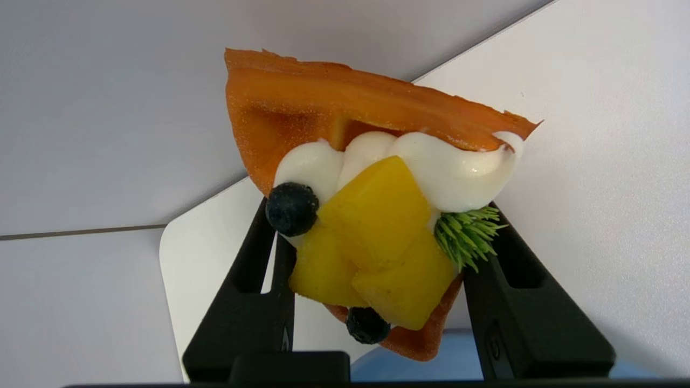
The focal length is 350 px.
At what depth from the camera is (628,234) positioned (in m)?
0.128

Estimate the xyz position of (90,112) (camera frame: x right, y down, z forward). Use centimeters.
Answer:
(-10.0, -3.3, 13.2)

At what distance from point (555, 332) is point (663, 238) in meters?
0.085

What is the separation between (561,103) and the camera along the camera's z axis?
0.140 metres

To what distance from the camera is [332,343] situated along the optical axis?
0.185 m

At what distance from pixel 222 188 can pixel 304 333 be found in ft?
0.380

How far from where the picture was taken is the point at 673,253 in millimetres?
121

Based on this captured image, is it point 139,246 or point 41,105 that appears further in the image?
point 139,246

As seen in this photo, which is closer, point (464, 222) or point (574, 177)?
point (464, 222)

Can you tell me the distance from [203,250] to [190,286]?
0.111 ft

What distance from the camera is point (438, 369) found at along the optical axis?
0.505ft

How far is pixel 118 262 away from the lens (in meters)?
0.261

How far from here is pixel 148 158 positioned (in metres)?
0.176

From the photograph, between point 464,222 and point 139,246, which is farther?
point 139,246

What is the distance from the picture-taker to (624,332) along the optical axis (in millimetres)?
127

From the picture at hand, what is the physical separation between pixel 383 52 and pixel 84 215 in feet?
0.687

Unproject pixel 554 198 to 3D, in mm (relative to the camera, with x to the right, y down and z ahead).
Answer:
(83, 0, 140)

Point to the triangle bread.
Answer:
(372, 216)
